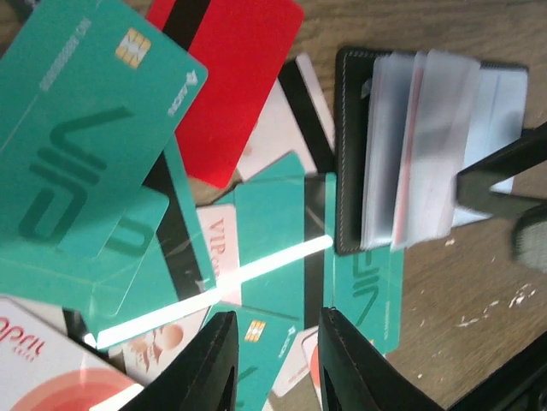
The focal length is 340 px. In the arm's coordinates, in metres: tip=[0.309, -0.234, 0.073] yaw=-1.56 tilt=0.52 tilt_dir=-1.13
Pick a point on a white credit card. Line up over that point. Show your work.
White credit card: at (278, 134)
Spot straight below the gripper: (213, 259)
Offset right in the picture ≈ 0.033 m
Offset up in the picture ≈ 0.054 m
Picture right, in the arm's axes = (cos(yaw), sin(yaw)) = (cos(-1.56), sin(-1.56)) = (0.011, -1.000)
Picture up, in the arm's axes = (-sin(yaw), cos(yaw)) = (1.000, 0.011)
Move = offset right * picture right + offset up * picture up = 0.033 * (0.011, -1.000) + 0.054 * (1.000, 0.011) = (0.054, -0.032) m
Goal = tip + move = (0.309, -0.234) + (0.054, -0.032) = (0.363, -0.266) m
Length of the move = sqrt(0.054^2 + (-0.032)^2) = 0.063 m
Lined up to begin with (within 0.02 m)? 0.063 >= 0.02, so no
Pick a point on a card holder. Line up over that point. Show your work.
Card holder: at (354, 60)
Spot straight below the gripper: (213, 259)
Offset right in the picture ≈ 0.073 m
Offset up in the picture ≈ 0.088 m
Picture right, in the arm's axes = (cos(yaw), sin(yaw)) = (cos(-1.56), sin(-1.56)) = (0.011, -1.000)
Picture up, in the arm's axes = (-sin(yaw), cos(yaw)) = (1.000, 0.011)
Move = offset right * picture right + offset up * picture up = 0.073 * (0.011, -1.000) + 0.088 * (1.000, 0.011) = (0.089, -0.072) m
Goal = tip + move = (0.309, -0.234) + (0.089, -0.072) = (0.398, -0.306) m
Length of the move = sqrt(0.089^2 + (-0.072)^2) = 0.114 m
Lined up to begin with (within 0.02 m)? 0.114 >= 0.02, so no
